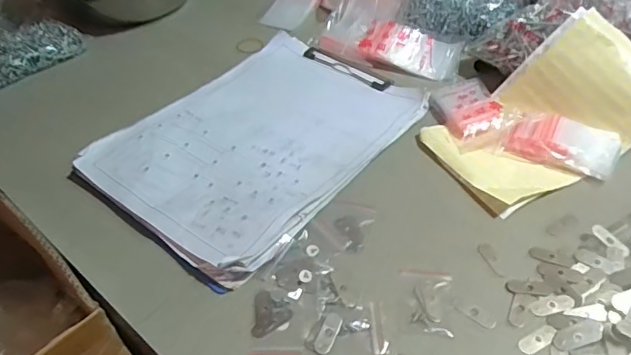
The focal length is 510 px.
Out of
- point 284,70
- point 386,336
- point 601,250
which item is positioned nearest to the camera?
point 386,336

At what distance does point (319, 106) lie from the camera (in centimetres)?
53.6

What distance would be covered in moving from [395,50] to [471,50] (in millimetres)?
84

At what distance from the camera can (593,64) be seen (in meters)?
0.49

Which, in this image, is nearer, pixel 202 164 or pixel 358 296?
pixel 358 296

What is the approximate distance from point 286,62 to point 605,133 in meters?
0.33

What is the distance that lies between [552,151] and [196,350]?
359 mm

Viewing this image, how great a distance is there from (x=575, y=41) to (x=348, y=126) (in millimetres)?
229

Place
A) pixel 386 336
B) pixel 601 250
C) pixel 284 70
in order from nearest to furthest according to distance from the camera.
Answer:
1. pixel 386 336
2. pixel 601 250
3. pixel 284 70

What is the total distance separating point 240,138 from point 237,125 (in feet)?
0.06

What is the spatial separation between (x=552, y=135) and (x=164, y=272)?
1.214 feet

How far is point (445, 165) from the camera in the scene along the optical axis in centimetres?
48.3

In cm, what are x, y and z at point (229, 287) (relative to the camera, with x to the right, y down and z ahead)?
(-6.7, 8.5, 39.2)

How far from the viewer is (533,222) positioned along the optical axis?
442mm

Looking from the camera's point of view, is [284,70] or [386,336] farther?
[284,70]

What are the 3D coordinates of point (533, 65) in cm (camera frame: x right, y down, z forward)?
(21.6, -11.1, 51.5)

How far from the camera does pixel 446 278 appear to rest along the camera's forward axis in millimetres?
403

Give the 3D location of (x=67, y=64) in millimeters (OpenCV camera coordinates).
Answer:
(-306, -140, 629)

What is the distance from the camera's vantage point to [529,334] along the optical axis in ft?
1.21

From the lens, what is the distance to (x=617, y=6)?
1.831ft

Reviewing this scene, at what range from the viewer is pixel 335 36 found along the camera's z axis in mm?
628

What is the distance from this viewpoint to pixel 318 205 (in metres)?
0.44
